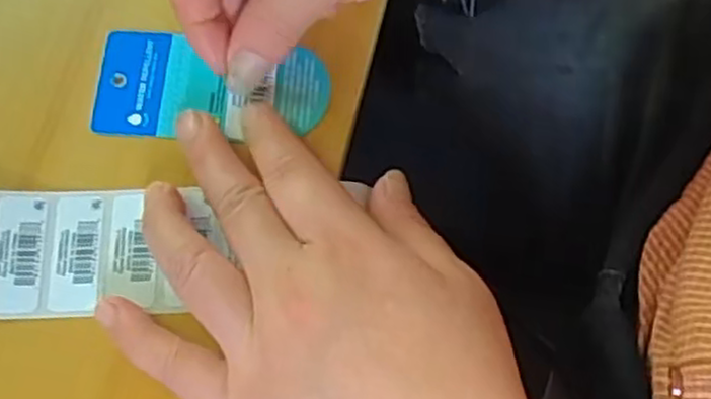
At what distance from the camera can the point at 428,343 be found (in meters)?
0.230

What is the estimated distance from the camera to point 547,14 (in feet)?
1.304

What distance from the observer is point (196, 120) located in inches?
11.81

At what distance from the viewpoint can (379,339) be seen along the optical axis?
230 mm

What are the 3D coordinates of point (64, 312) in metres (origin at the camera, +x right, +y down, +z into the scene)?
(-0.108, 0.042, 0.282)

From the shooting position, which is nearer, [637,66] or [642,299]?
[642,299]

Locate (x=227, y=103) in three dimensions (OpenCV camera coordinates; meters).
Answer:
(-0.052, -0.039, 0.308)

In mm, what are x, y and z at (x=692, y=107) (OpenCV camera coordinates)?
(164, -45, 373)

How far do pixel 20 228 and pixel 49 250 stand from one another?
1.4 centimetres

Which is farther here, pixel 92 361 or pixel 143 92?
pixel 143 92

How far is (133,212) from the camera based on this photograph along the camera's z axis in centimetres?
29.5

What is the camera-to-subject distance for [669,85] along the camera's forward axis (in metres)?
0.376

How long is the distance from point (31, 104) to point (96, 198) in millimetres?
54

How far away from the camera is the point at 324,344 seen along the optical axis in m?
0.234

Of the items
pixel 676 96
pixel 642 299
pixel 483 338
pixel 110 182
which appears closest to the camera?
pixel 483 338

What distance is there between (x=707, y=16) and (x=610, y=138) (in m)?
0.077

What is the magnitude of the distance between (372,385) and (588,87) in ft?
0.741

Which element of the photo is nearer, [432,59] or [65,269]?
[65,269]

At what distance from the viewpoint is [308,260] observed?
0.246 meters

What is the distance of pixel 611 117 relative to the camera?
1.256 ft

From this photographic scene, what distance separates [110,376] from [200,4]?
0.141m

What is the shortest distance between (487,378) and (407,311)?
0.031 m

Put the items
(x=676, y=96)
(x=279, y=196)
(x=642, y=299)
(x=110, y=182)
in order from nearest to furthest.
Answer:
(x=279, y=196) < (x=110, y=182) < (x=642, y=299) < (x=676, y=96)
